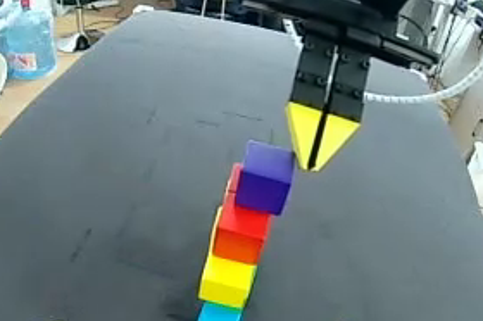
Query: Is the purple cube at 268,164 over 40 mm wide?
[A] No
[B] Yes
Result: [A] No
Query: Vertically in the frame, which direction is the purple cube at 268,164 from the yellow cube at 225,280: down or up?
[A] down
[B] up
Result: [B] up
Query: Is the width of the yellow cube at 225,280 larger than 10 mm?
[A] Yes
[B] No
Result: [A] Yes
